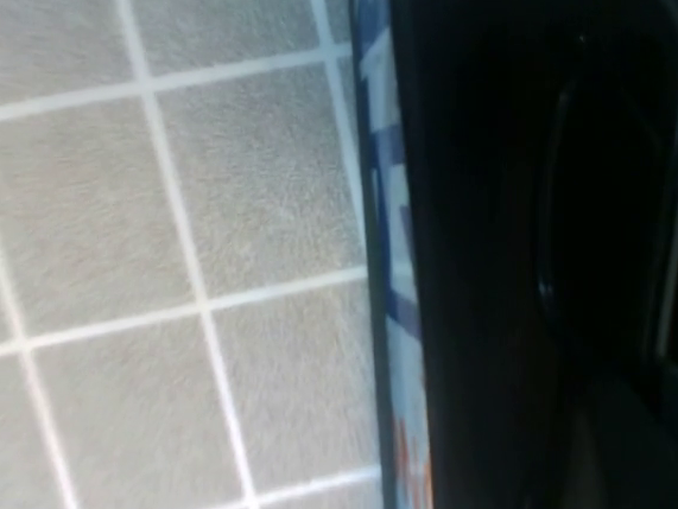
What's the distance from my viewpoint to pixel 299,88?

About 16.0 centimeters

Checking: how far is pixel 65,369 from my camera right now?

About 16.2 centimeters

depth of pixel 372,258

About 16.4 centimeters

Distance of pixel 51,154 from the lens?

About 15.6 centimeters

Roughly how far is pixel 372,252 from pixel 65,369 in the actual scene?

About 7.3 centimeters

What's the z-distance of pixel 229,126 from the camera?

About 15.9 centimeters

